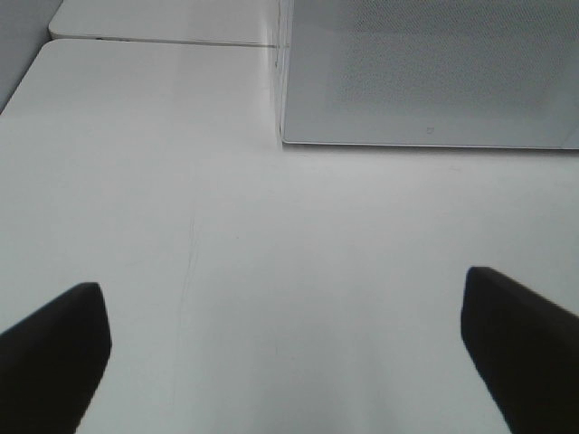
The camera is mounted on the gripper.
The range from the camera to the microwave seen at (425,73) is 19.0 inches.
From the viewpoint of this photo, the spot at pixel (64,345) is 3.9 inches away.
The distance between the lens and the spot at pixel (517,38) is 17.9 inches.
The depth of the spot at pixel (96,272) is 16.7 inches.
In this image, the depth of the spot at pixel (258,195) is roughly 19.8 inches.
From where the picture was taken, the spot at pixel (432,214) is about 19.6 inches away.
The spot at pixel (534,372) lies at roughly 3.6 inches from the camera.
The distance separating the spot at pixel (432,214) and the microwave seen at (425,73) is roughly 6.0 inches.
